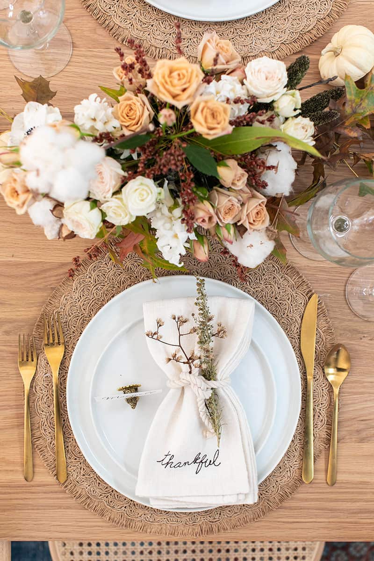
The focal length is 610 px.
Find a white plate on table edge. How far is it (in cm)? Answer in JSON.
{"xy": [110, 333], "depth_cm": 73.4}
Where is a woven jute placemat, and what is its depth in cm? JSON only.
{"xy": [89, 303], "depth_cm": 74.1}
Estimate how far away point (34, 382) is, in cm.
73.7
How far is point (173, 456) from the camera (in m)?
0.71
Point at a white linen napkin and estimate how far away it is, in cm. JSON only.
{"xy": [184, 422], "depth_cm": 70.4}
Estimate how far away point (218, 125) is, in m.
0.49
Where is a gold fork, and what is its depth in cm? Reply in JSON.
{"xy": [54, 364], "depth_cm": 73.3}
